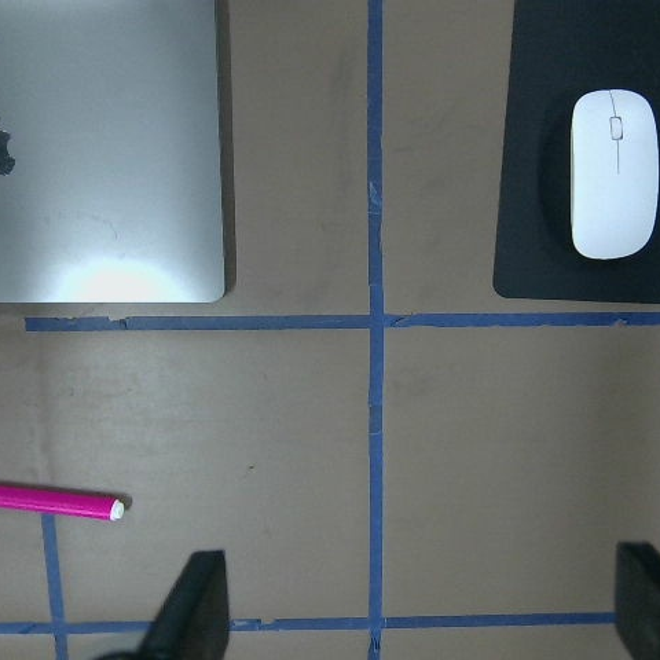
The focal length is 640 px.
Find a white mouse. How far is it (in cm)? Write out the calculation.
Location: (616, 168)
Edge pixels: (614, 90), (614, 257)
Apparent size = 257 - 90 = 167 px
True size ≈ 11.1 cm
Distance from the camera = focal length × true size / apparent size = 640 × 11.1 / 167 = 42.5 cm
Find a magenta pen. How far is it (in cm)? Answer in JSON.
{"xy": [24, 498], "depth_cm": 46.5}
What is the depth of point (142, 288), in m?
0.45
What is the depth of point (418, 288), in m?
0.46
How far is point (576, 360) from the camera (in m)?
0.47
